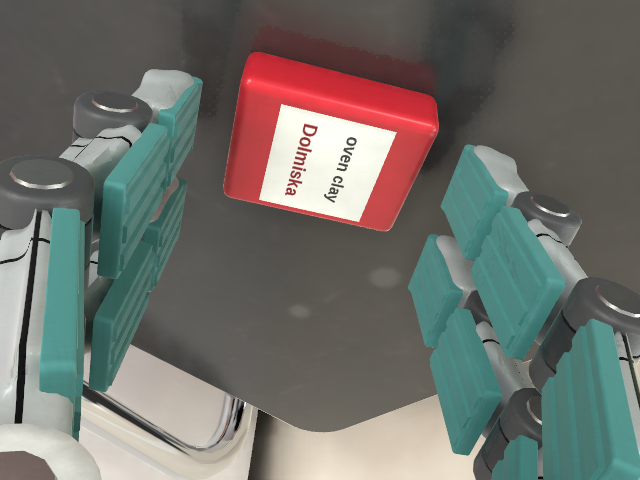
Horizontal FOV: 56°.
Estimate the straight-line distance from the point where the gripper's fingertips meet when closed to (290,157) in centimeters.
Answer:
2.3

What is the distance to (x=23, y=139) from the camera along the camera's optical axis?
18.4cm

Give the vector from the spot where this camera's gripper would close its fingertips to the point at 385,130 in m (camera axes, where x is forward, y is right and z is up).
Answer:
(0.003, 0.018, 0.024)

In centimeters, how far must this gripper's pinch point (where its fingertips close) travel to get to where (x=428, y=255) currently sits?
3.7

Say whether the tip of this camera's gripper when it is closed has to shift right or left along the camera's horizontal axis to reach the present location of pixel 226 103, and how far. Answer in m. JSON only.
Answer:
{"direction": "left", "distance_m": 0.025}

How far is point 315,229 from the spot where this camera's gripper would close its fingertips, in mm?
56

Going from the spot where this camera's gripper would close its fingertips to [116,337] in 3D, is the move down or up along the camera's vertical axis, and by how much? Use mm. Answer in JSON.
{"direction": "down", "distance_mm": 22}

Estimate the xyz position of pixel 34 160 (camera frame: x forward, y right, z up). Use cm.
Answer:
(9.2, -4.4, 1.2)

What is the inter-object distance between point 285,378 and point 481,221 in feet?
0.547

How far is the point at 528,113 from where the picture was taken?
0.540ft

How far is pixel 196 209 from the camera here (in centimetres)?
20.1

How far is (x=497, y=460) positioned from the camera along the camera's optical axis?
0.387 ft

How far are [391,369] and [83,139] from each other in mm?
188

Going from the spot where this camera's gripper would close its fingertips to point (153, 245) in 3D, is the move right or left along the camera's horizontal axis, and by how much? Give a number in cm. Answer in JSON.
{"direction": "left", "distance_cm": 3.8}

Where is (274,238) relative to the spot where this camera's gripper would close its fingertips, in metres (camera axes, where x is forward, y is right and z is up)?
(0.060, -0.015, -0.003)

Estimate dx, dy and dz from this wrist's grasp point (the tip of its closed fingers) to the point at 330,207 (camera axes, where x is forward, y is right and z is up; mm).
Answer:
(25, 4, 5)

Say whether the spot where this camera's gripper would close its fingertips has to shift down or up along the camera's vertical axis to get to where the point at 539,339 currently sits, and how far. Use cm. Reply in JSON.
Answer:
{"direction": "down", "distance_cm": 2.4}

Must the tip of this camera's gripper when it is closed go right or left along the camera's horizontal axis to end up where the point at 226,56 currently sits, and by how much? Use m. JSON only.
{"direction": "left", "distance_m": 0.023}

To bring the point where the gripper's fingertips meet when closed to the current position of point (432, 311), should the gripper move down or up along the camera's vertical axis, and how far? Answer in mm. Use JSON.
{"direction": "down", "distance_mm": 22}

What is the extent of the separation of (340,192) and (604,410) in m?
0.102
